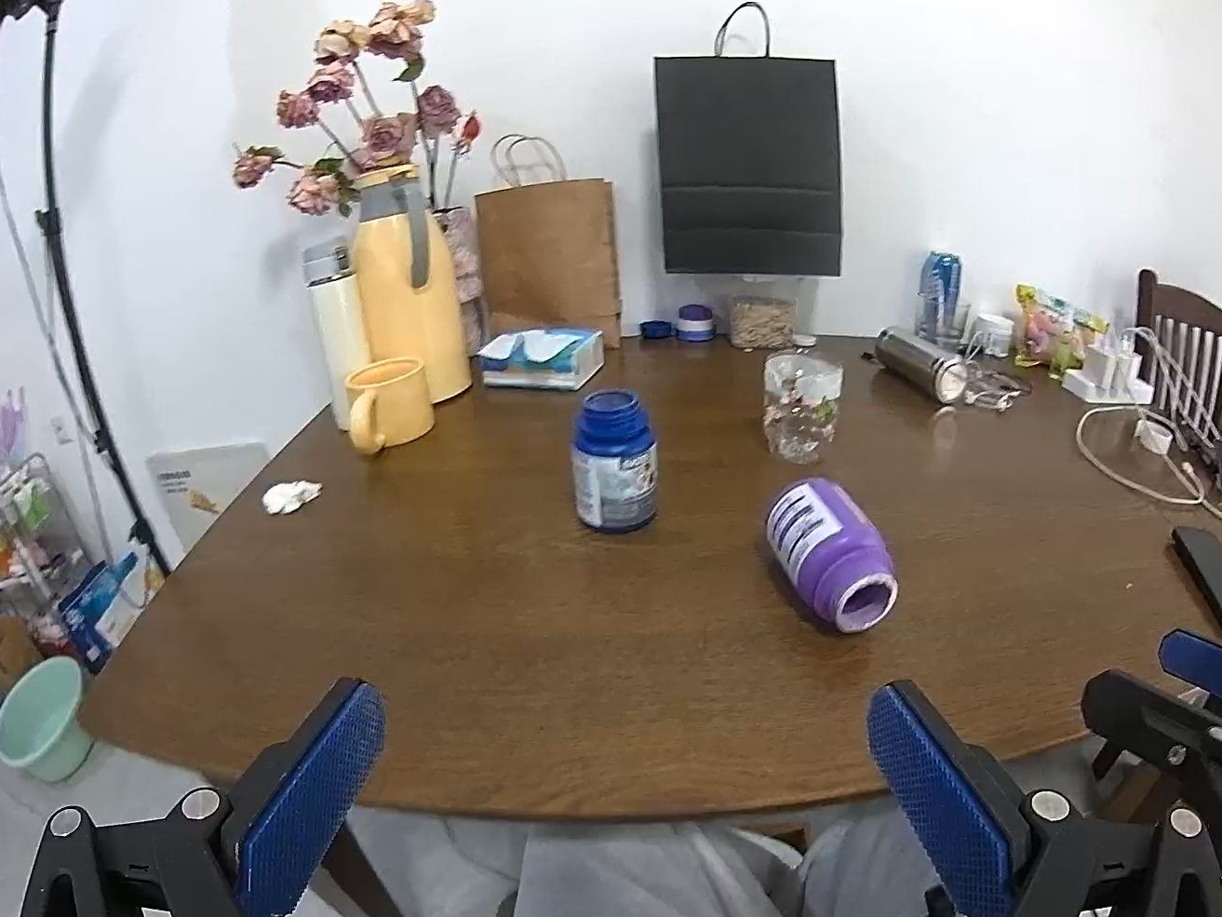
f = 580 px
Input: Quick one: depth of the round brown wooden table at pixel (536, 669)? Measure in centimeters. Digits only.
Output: 32.5
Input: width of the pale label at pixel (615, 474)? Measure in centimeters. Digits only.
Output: 5.9
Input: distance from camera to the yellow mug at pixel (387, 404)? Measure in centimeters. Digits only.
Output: 56.3
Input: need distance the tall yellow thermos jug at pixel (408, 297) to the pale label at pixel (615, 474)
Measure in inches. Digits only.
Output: 15.2
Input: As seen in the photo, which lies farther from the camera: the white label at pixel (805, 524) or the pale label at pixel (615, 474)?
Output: pale label
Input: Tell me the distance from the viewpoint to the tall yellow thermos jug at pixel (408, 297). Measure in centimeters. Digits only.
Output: 59.9
